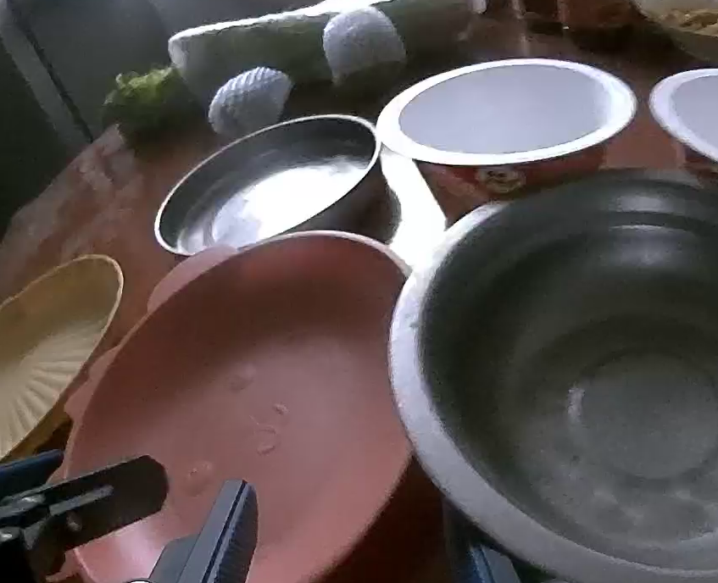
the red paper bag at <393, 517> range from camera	not in this picture
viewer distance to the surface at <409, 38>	0.410 metres
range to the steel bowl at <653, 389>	0.145 metres
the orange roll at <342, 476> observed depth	orange roll not visible
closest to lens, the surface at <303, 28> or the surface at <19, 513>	the surface at <19, 513>
